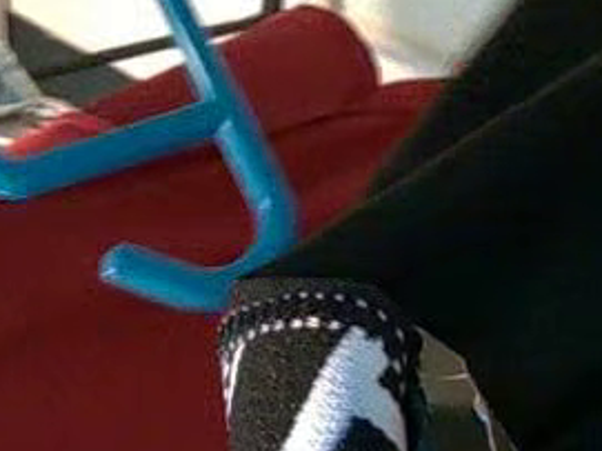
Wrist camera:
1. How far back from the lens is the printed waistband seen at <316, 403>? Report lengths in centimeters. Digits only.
7.5
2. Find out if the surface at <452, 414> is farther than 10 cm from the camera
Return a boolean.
False
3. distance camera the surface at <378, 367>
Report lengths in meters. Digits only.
0.081
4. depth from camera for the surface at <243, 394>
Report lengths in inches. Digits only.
3.2
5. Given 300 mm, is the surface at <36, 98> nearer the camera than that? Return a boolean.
False
